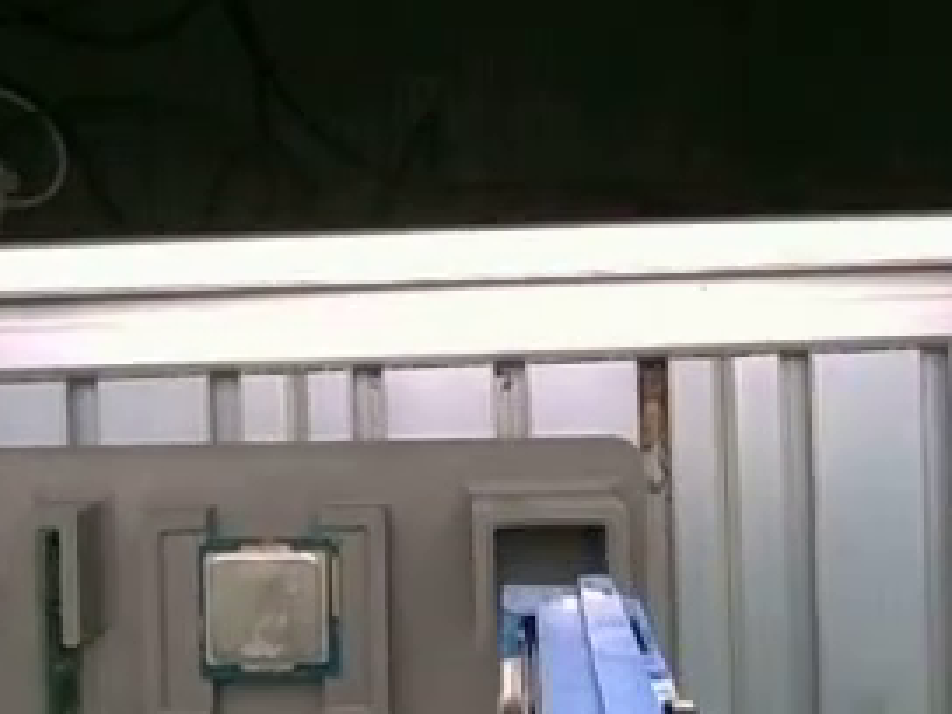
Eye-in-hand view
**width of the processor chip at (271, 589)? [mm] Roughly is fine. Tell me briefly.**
Looks like 34 millimeters.

